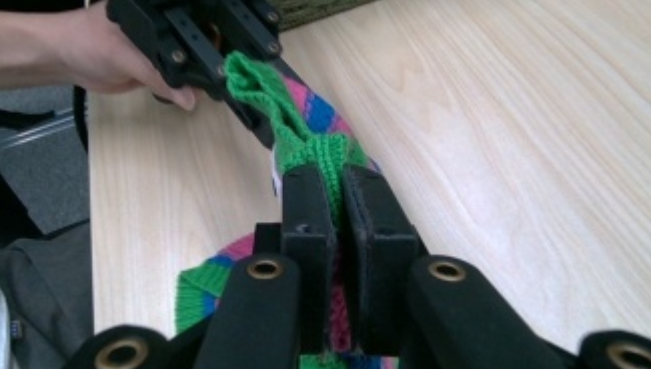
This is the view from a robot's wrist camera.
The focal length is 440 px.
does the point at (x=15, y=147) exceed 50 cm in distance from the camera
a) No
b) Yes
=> b
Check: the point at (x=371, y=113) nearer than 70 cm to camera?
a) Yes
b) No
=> a
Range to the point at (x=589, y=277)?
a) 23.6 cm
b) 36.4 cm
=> a
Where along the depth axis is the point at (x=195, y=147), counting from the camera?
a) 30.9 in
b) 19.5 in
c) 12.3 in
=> c
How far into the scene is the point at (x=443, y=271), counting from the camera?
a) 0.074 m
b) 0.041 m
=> a
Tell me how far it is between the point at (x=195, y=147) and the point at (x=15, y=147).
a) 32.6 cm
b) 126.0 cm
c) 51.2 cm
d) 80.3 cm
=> b
